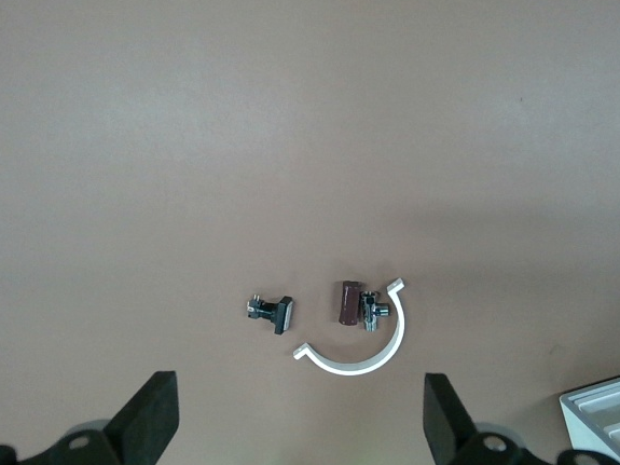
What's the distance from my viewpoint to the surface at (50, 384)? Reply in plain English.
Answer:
668 millimetres or so.
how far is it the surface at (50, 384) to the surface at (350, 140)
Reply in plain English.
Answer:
Straight line: 602 millimetres.
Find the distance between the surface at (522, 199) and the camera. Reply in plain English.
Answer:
About 592 millimetres.
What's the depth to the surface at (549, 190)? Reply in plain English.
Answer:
589 millimetres from the camera.
